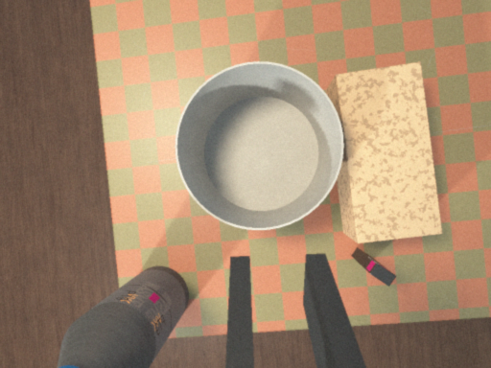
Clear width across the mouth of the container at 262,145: 5 inches
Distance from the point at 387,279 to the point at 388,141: 4 inches
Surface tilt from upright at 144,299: 0 degrees
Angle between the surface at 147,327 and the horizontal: 90 degrees
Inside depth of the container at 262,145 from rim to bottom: 3 inches
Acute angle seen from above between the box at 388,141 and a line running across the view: 83 degrees
